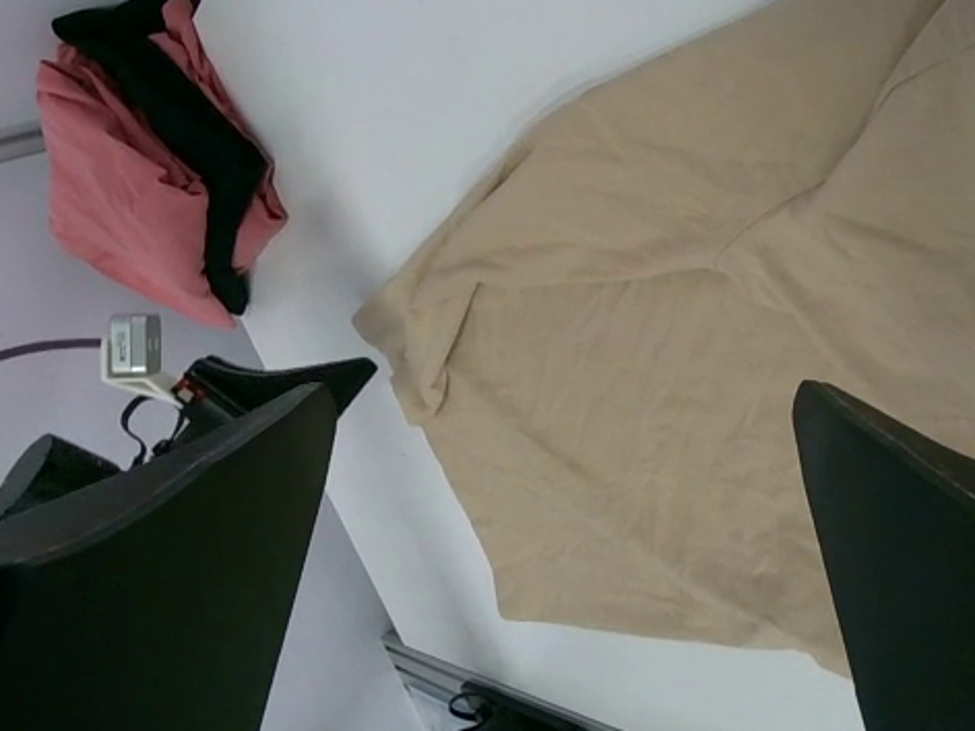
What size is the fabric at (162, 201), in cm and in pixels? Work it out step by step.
Real size ≈ 31.8 cm
Opposite edges: (104, 11), (198, 319)
Size in pixels = sqrt((198 - 104)^2 + (319 - 11)^2) = 322 px
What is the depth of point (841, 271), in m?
0.341
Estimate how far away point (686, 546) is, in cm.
49.6
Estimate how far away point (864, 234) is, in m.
0.323
